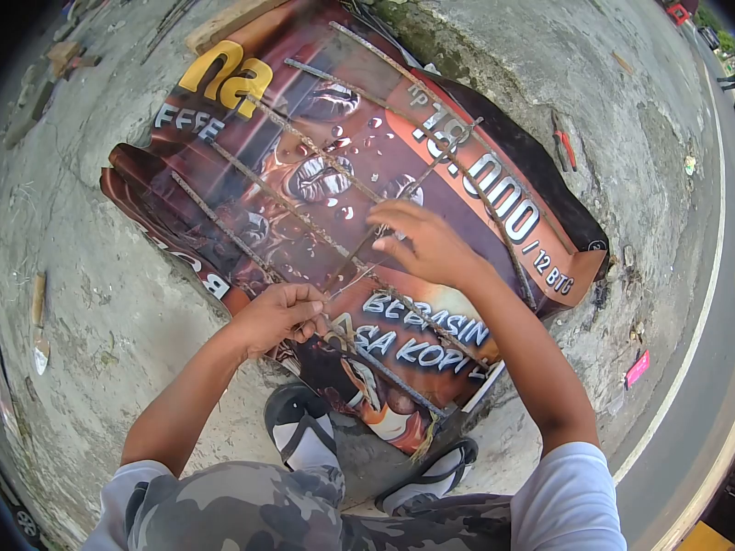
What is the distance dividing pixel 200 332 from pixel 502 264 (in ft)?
2.015

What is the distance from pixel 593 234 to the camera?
0.506 metres

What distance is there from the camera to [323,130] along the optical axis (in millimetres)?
530

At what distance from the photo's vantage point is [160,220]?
46.4 cm

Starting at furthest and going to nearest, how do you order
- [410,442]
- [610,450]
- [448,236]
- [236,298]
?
[610,450]
[410,442]
[236,298]
[448,236]

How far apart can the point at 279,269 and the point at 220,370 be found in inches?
10.79

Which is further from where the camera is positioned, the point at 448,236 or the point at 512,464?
the point at 512,464

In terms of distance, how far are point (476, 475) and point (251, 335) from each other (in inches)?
24.49

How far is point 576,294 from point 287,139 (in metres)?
0.710

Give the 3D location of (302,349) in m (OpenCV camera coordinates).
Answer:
(-0.120, 0.132, 0.493)

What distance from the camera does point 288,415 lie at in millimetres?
410

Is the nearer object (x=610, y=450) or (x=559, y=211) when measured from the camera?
(x=559, y=211)

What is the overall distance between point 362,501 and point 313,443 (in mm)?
261

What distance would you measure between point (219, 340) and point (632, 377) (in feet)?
3.914

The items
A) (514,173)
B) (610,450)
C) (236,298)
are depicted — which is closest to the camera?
(236,298)

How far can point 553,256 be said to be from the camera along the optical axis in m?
0.584

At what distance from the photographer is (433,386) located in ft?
1.867

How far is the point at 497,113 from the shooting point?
1.558 ft

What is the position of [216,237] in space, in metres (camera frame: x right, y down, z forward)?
(-0.295, -0.076, 0.496)

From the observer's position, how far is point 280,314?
12.48 inches

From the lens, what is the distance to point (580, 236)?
538mm

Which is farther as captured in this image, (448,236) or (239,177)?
(239,177)

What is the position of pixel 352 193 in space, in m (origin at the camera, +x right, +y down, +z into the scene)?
(-0.032, -0.169, 0.569)
